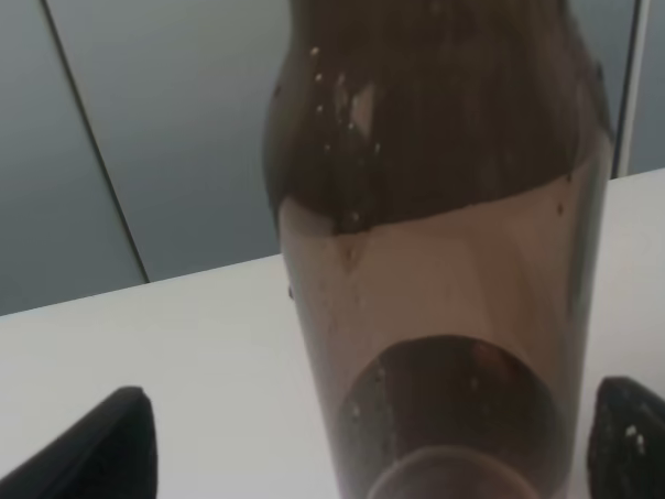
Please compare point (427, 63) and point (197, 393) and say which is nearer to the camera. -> point (427, 63)
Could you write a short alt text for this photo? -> Close-up of a glossy brown bottle-like object on a white surface, with black fingertips at the lower edges.
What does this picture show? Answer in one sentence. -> A shiny, dark brown, see-through object that looks like a bottle stands on a white surface in front of grey panels, with black gripper tips at the lower corners.
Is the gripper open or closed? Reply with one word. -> Open
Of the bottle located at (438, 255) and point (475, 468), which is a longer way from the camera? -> point (475, 468)
